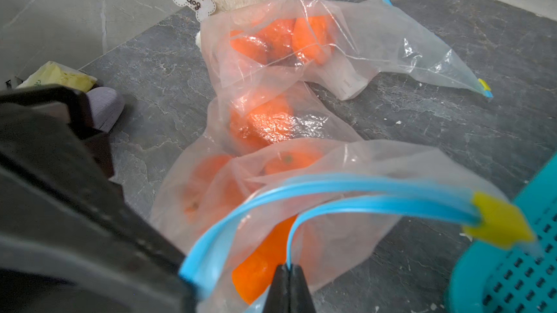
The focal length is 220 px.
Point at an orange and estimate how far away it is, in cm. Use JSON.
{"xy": [311, 30], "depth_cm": 29.2}
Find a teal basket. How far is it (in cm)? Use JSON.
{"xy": [516, 299], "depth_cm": 18.5}
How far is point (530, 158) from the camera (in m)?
0.24
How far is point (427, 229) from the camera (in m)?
0.22
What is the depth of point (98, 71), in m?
0.40
